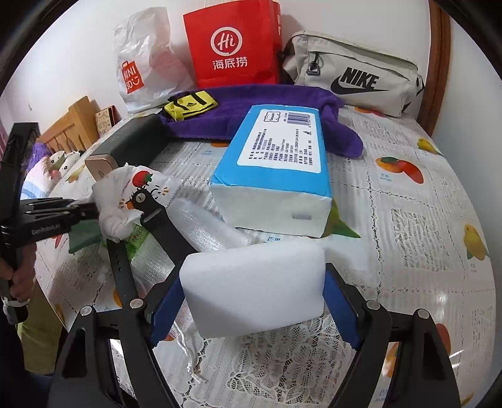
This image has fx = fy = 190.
Does the tissue pack at pixel (270, 179) measure less than 40 millimetres from side to side? Write 1 for yes and 0 for no. Answer: 0
How far is the white foam block at pixel (260, 287) from me, looking through this camera in millimetres? A rough figure will do. Spell it out. Answer: ninety-six millimetres
Which is closer to where the photo was taken from, the grey Nike bag at pixel (368, 78) or the tissue pack at pixel (270, 179)? Answer: the tissue pack
